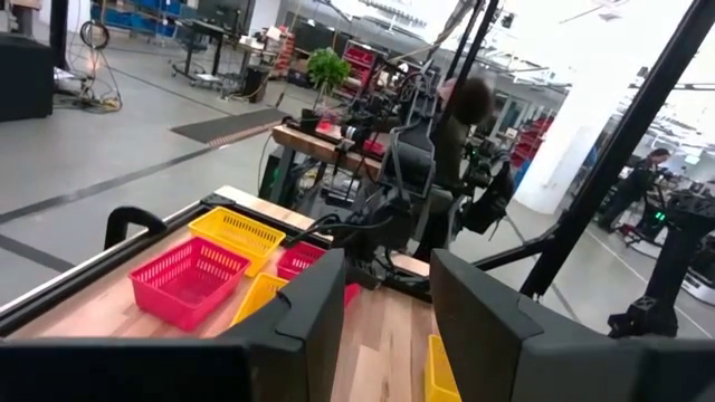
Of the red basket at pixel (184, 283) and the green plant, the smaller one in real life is the red basket.
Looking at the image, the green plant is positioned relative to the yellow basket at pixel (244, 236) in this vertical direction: up.
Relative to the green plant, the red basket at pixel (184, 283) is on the left in the image.
